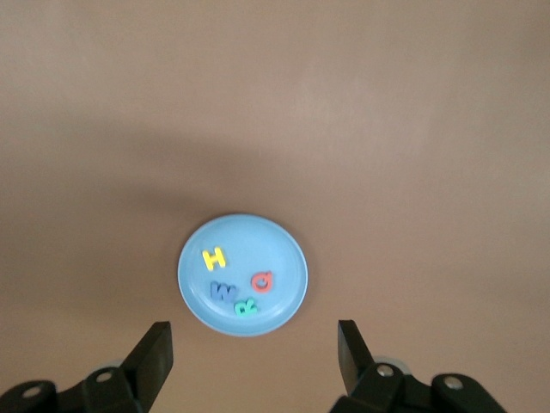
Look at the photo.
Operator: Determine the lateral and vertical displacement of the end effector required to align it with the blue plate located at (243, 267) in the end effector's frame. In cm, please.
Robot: 3.8 centimetres left and 7.4 centimetres down
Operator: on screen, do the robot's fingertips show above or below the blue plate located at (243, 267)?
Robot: below
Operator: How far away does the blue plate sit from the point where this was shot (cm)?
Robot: approx. 52.0 centimetres
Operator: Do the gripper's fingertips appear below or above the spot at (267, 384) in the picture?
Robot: above
